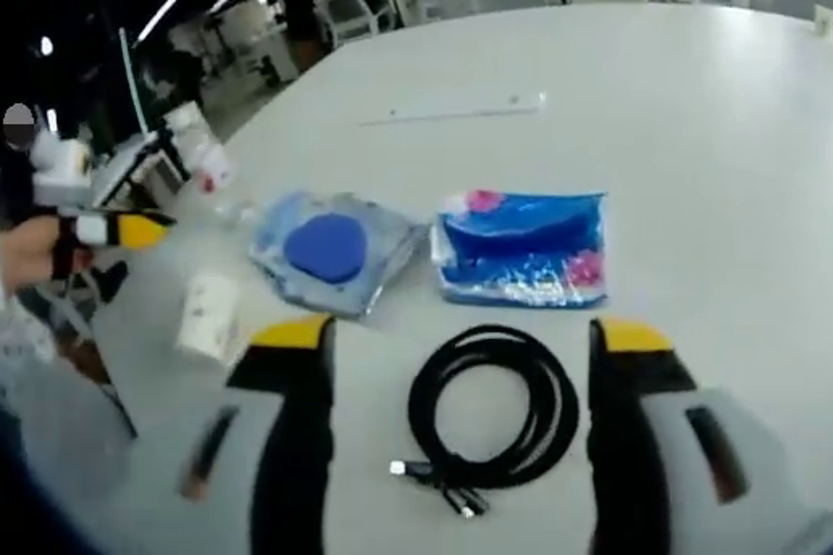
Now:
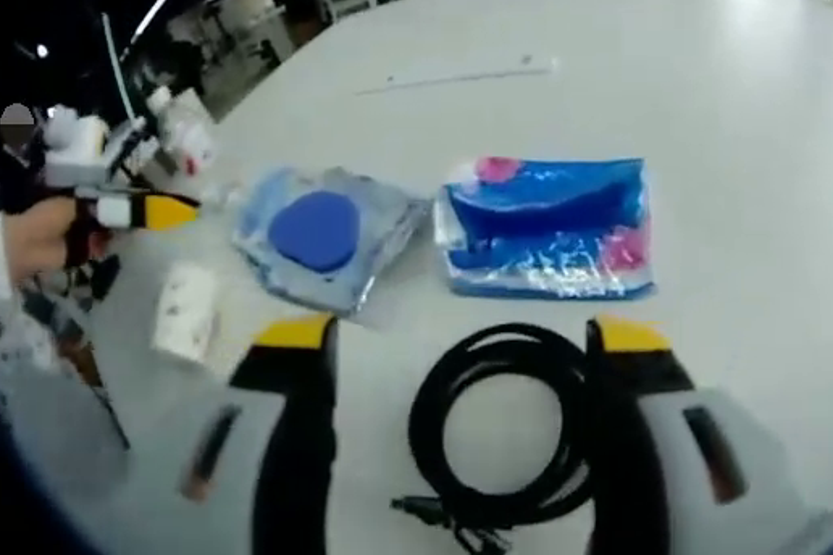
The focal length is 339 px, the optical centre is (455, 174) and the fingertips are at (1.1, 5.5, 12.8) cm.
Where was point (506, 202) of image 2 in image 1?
[489, 228]
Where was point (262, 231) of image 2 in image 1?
[277, 246]
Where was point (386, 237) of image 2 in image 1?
[390, 255]
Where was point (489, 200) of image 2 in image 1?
[477, 227]
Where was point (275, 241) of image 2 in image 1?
[289, 255]
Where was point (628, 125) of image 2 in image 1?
[614, 156]
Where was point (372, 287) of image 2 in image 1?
[379, 296]
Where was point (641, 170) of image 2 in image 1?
[599, 204]
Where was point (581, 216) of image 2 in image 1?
[550, 242]
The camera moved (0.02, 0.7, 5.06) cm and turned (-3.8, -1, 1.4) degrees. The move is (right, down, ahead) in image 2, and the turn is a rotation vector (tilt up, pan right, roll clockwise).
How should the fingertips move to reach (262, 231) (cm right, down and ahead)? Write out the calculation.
Same point in image 1: (277, 246)
Lens distortion: too large to triangulate
Depth by eye ≈ 29.3 cm
Right of the camera ≈ -19.1 cm
Down from the camera ≈ 5.7 cm
From the fingertips = (right, down, depth) - fingertips = (-19.1, 5.7, 29.3) - (1.1, 5.5, 12.8) = (-20.2, 0.2, 16.5) cm
Is that point where the fingertips would close? no
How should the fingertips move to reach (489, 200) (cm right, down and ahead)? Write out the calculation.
Same point in image 1: (477, 227)
Lens distortion: small
Corrected for the turn = (477, 227) rotated by (3.8, 1, -1.4) degrees = (484, 204)
Parallax in x = 484 - 489 = -5 px, too small to triangulate
Depth by eye ≈ 21.6 cm
Right of the camera = (x - centre x) * depth / focal length = (489 - 455) * 21.6 / 339 = 2.2 cm
Down from the camera = (y - centre y) * depth / focal length = (200 - 174) * 21.6 / 339 = 1.7 cm
From the fingertips = (right, down, depth) - fingertips = (2.2, 1.7, 21.6) - (1.1, 5.5, 12.8) = (1.1, -3.8, 8.8) cm
Is that point where the fingertips would close? no
